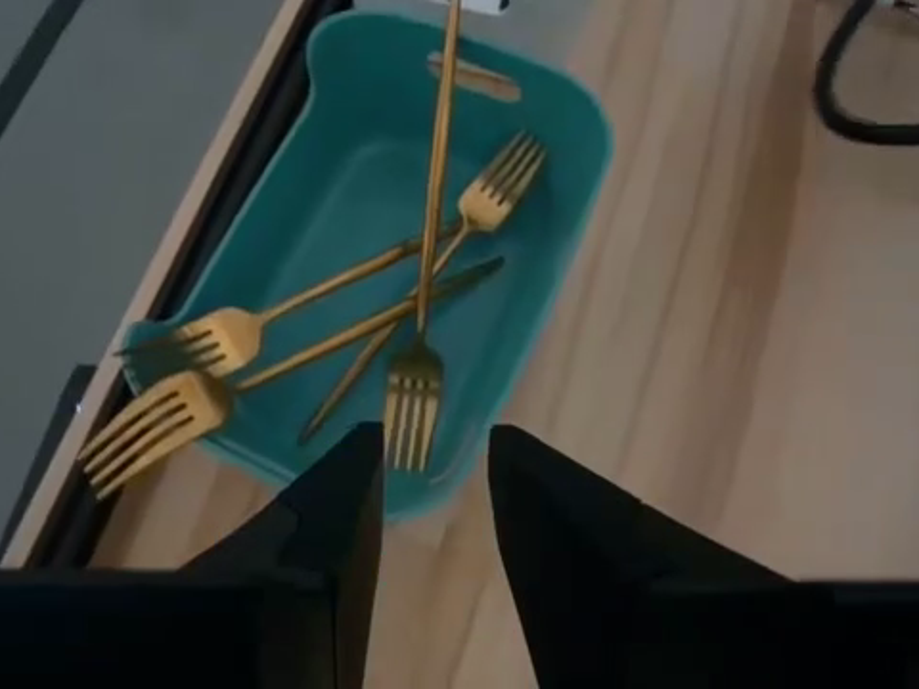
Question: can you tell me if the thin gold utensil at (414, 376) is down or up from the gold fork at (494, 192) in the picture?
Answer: down

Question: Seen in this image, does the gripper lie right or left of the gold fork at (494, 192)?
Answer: left

